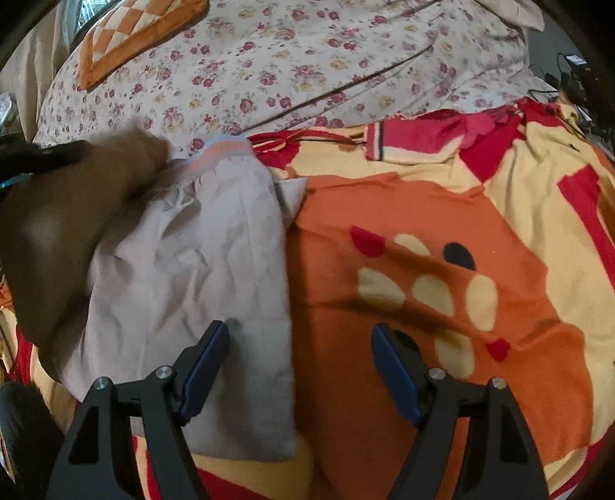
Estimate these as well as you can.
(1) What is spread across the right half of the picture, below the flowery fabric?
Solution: An orange, red and yellow blanket
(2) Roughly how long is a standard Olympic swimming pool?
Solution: 50 metres
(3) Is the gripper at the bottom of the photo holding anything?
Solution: No, its two fingers are apart with nothing gripped between them.
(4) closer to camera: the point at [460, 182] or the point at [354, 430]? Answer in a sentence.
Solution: That would be the point at [354, 430].
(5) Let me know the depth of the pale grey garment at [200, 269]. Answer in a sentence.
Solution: Its depth is about 13.8 cm.
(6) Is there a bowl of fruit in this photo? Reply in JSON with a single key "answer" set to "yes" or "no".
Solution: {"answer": "no"}
